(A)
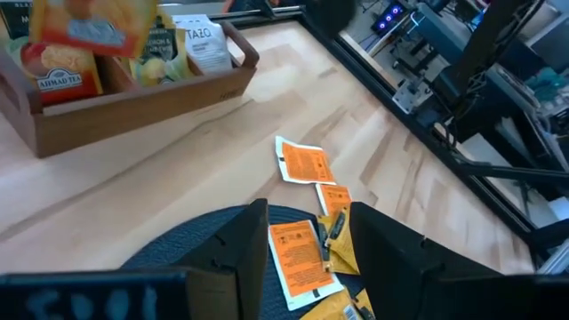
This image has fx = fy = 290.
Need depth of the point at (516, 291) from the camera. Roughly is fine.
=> ~4 centimeters.
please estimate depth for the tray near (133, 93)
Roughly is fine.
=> ~25 centimeters.
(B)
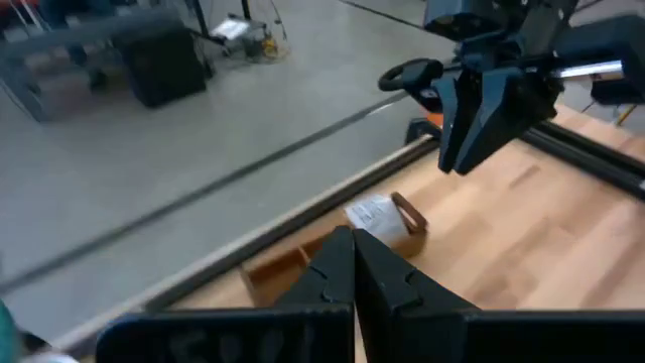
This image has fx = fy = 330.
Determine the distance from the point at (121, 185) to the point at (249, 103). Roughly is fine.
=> ~105 centimeters.
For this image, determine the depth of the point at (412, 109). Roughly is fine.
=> ~228 centimeters.
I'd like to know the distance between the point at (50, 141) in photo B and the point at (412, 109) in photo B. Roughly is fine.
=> ~248 centimeters.
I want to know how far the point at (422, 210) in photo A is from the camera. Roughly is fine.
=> ~48 centimeters.
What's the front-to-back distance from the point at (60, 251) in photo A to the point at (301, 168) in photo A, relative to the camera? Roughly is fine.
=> ~18 centimeters.
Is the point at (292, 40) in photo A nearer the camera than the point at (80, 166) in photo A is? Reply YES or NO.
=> NO.
